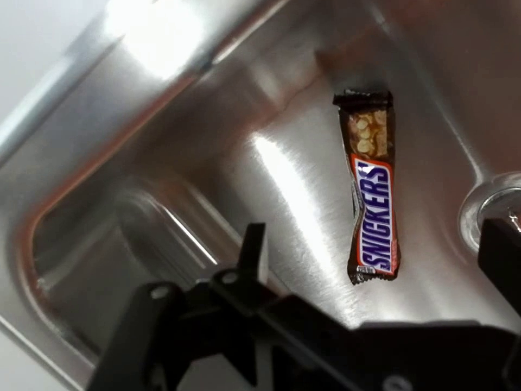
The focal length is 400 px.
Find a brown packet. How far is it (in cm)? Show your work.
Location: (376, 206)
Endpoints: (362, 91), (378, 278)
Apparent size = √((378 - 362)² + (278 - 91)²) = 188 px
Real size ≈ 12.2 cm
Depth = focal length · real size / apparent size = 400 · 12.2 / 188 = 26.0 cm
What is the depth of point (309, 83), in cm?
24.4
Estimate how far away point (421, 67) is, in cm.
23.2
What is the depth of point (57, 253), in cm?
20.6
